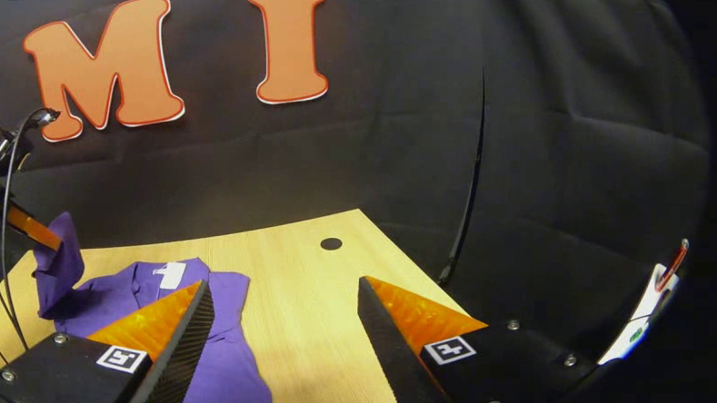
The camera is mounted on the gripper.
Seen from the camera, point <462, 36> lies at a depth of 63.7 centimetres.
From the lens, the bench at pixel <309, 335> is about 45.7 centimetres away.
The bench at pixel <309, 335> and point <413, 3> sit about 81.8 centimetres from each other.
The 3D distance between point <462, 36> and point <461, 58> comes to 6.9 centimetres.
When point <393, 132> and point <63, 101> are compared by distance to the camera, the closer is point <63, 101>.
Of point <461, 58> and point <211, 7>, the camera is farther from point <461, 58>.
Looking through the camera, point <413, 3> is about 53.9 centimetres away.
